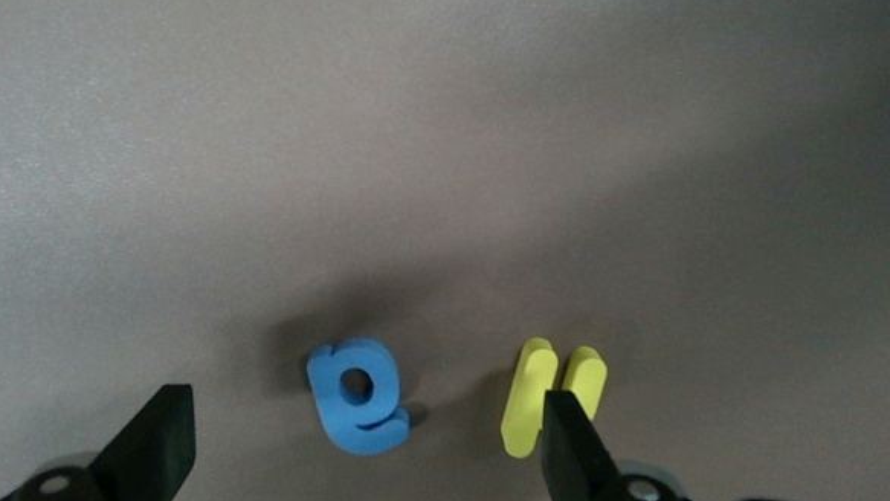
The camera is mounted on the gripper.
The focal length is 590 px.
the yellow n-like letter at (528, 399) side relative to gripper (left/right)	right
